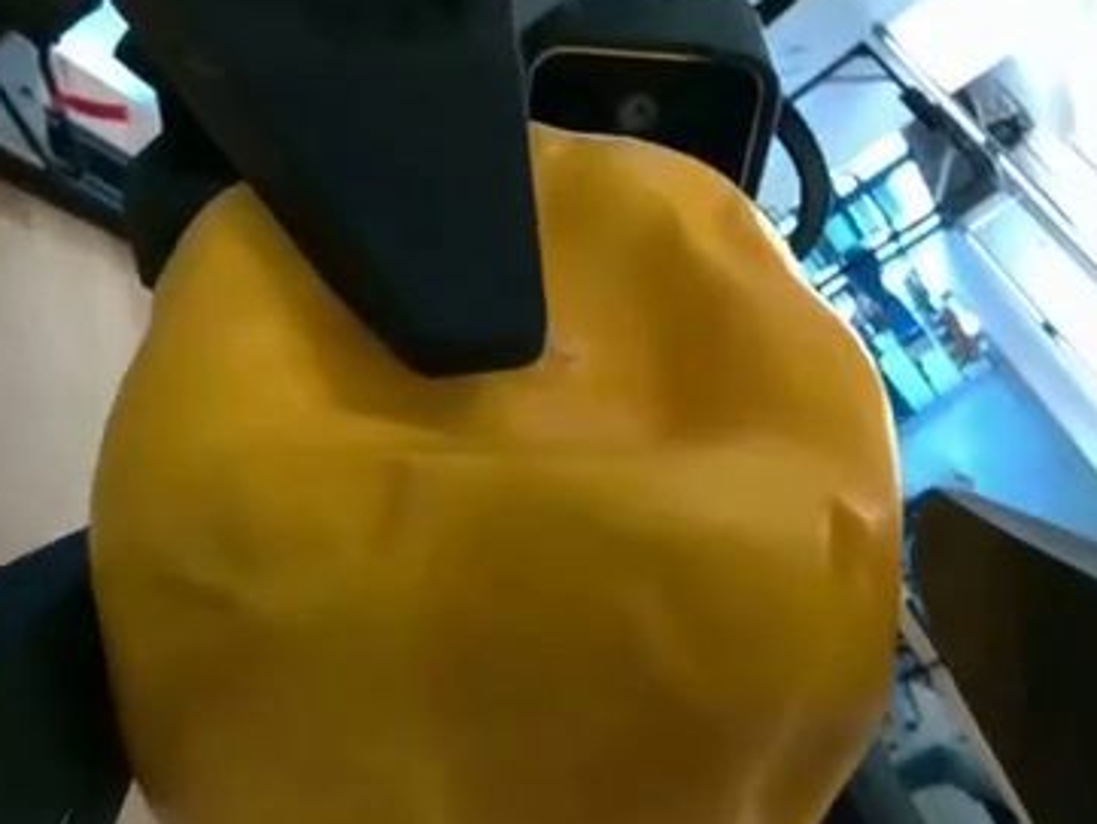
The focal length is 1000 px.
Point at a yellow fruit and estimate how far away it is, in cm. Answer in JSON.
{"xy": [496, 600], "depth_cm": 7.6}
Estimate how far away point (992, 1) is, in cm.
427.8
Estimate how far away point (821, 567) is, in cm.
7.6
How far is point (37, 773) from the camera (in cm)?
7.7
